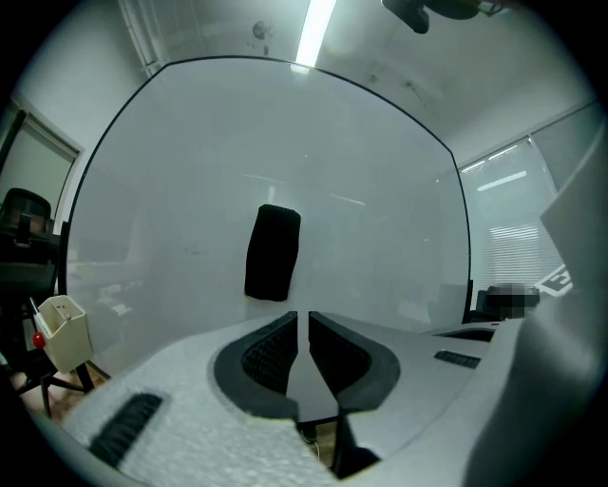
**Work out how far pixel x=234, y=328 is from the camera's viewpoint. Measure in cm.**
Approximately 14.9 centimeters

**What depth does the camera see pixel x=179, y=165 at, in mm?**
Approximately 152 millimeters

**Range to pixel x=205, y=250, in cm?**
Approximately 15.4 centimeters

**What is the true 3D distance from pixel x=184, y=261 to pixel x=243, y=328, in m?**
Approximately 0.110 meters

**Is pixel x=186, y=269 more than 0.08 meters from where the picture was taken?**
Yes

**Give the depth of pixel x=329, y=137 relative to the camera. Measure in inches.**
Approximately 8.6 inches

